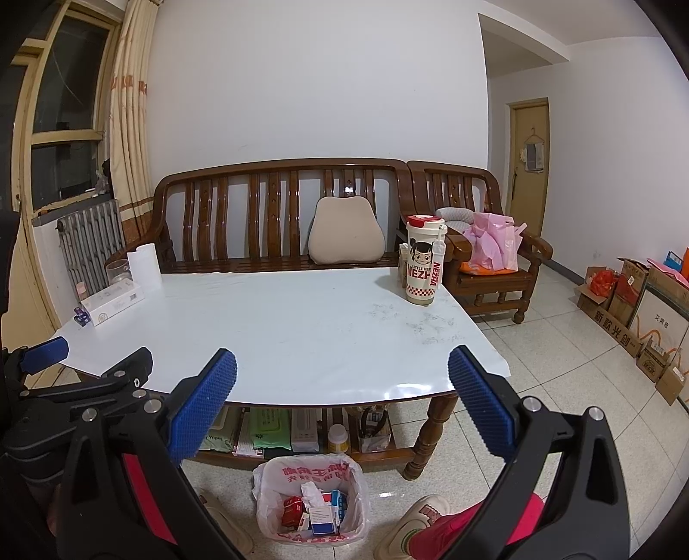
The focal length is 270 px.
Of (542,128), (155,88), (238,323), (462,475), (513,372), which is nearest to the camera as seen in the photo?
(238,323)

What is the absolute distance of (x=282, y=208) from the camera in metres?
1.536

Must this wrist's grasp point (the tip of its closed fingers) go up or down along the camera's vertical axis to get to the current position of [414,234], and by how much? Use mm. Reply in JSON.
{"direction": "up", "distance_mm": 122}

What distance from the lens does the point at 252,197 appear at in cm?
150.7

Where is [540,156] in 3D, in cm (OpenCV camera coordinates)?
(222.9, -137.2, 218.9)

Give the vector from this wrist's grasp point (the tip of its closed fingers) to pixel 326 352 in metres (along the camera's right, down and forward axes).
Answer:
(-0.034, 0.094, 0.314)

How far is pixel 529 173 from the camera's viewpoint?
244.9 cm

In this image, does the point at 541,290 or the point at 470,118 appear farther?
the point at 541,290

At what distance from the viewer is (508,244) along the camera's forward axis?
1.188 meters

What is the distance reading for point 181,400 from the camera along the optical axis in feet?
0.240

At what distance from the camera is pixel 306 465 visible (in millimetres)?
506

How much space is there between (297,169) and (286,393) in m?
1.413

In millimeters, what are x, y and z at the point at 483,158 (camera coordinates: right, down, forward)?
(998, -852, 1587)

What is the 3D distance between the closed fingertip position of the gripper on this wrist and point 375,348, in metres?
0.337

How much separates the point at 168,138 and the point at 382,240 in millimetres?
1579

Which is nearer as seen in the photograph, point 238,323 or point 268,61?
point 238,323

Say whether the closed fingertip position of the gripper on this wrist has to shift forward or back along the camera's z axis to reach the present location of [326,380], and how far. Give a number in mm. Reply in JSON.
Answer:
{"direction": "forward", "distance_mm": 252}

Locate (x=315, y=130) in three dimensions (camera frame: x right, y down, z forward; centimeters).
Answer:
(-18.3, -89.4, 144.7)

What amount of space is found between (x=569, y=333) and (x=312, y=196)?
73.57 inches

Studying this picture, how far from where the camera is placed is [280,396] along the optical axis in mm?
351

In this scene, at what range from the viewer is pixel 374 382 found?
37.7cm

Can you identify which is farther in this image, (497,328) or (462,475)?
(497,328)

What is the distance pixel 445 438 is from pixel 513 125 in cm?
359.3

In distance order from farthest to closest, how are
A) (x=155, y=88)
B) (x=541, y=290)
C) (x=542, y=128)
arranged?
(x=542, y=128) → (x=541, y=290) → (x=155, y=88)

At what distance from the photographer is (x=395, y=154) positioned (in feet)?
5.058

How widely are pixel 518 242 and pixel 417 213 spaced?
2.019 ft

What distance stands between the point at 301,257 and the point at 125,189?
3.926 ft
